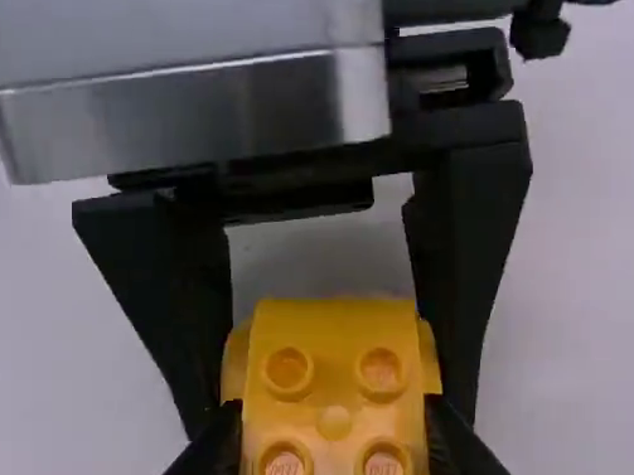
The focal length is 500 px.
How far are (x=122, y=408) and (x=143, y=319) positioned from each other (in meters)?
0.055

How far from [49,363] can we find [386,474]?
0.130 metres

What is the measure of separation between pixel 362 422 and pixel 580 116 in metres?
0.196

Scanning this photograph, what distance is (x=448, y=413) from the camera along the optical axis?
0.268ft

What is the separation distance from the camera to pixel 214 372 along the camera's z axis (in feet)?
0.396

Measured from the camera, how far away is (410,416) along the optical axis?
0.086 metres

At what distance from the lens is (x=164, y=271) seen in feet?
0.357

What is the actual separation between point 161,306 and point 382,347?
51 mm

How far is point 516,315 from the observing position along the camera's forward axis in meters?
0.159

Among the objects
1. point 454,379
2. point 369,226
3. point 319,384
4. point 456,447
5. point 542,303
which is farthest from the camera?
point 369,226

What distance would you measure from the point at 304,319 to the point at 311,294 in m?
0.074

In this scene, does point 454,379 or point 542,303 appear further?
point 542,303

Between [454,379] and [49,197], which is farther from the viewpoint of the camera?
[49,197]

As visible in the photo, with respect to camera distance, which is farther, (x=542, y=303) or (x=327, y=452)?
(x=542, y=303)

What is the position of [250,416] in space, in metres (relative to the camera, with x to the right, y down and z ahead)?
(-0.012, 0.031, 0.087)

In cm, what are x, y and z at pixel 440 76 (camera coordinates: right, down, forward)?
(2.9, -3.7, 11.4)

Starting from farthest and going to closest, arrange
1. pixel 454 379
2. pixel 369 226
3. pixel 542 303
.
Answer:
1. pixel 369 226
2. pixel 542 303
3. pixel 454 379

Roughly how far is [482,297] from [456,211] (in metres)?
0.022

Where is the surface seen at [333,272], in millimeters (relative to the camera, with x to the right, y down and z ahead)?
(6, 13, 178)

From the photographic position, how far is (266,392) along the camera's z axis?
0.292ft

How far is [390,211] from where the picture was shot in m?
0.195

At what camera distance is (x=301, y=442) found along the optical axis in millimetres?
82

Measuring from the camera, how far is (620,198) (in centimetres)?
18.8
